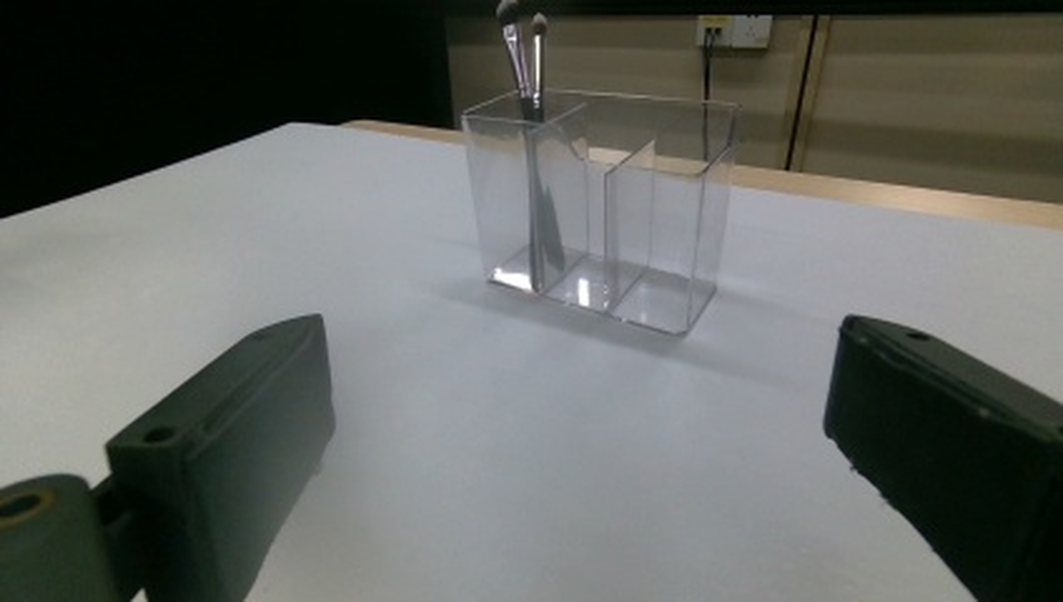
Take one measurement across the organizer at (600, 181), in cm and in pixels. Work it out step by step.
Real size ≈ 11.5 cm
Edges: (585, 308), (602, 93)
Apparent size = sqrt((602 - 585)^2 + (308 - 93)^2) = 216 px
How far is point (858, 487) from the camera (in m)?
0.193
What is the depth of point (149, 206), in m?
0.480
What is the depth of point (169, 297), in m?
0.343
